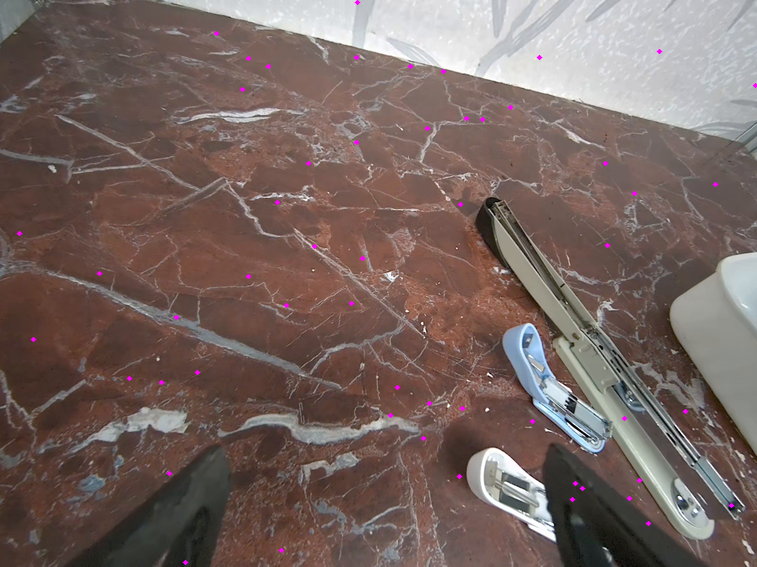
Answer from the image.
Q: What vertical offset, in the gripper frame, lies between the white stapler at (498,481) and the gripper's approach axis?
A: down 9.3 cm
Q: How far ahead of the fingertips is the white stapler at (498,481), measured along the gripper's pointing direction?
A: 5.6 cm
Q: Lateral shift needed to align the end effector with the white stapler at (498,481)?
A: right 6.8 cm
